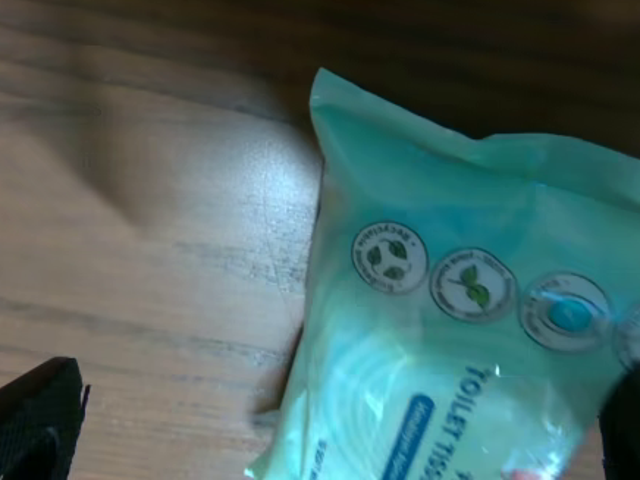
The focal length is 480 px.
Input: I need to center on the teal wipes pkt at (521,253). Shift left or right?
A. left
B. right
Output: B
